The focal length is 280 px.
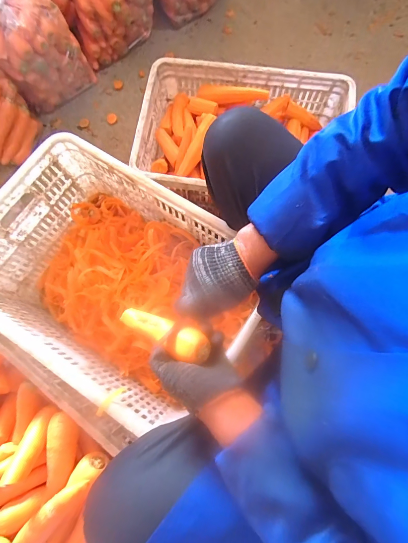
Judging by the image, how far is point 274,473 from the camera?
0.280 metres

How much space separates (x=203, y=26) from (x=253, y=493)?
151.2cm

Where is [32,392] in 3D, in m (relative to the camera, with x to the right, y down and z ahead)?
(-0.354, 0.254, 0.580)

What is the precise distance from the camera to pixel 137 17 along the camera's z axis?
42.16 inches

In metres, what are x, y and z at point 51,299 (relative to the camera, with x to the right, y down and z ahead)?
(-0.431, 0.084, 0.809)

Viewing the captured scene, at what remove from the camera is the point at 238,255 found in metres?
0.386

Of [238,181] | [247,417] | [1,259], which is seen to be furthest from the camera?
[1,259]

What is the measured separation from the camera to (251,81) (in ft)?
2.586

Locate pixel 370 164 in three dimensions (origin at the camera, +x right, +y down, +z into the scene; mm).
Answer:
(184, -116, 316)

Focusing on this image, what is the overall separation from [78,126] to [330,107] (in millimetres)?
867

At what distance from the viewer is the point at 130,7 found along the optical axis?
1023mm

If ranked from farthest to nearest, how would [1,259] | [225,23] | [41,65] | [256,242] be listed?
1. [225,23]
2. [41,65]
3. [1,259]
4. [256,242]

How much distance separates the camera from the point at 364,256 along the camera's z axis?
0.247 metres

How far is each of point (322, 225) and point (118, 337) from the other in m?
0.555

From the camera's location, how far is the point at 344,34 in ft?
3.776

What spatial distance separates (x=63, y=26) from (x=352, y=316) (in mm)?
1241

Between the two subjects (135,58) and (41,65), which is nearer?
(41,65)

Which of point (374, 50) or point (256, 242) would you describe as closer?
point (256, 242)

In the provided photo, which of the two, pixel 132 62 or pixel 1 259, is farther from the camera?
pixel 132 62

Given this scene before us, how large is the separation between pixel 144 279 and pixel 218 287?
1.244 feet

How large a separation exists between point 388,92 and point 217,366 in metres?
0.347

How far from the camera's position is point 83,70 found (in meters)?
1.067

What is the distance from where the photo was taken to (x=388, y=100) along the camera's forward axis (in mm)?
290
